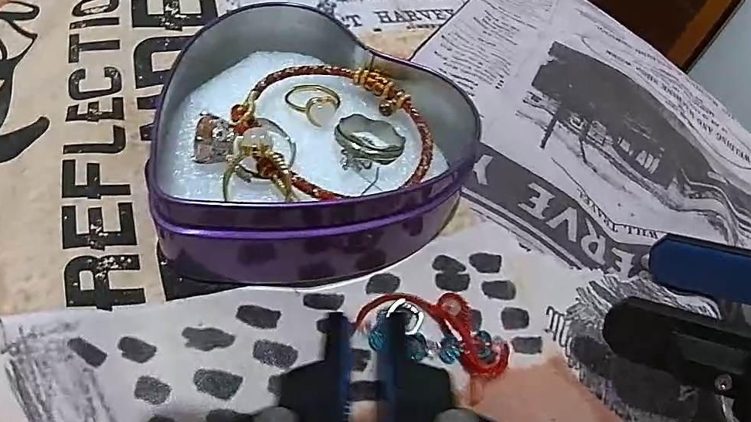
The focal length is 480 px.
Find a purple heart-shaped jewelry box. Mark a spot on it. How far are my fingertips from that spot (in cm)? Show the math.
Where the fingertips would meet: at (368, 333), depth ~ 13.1 cm
Purple heart-shaped jewelry box: at (305, 243), depth ~ 11.8 cm
Forward = object depth - fingertip depth = 11.8 - 13.1 = -1.3 cm
Right of the fingertips ~ -1.6 cm
Down from the fingertips ~ -2.6 cm
Total distance = sqrt(forward**2 + right**2 + down**2) = sqrt((-1.3)**2 + (-1.6)**2 + (-2.6)**2) = 3.3 cm
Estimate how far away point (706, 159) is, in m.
0.215
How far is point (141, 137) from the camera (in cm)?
15.4
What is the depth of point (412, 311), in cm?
13.7
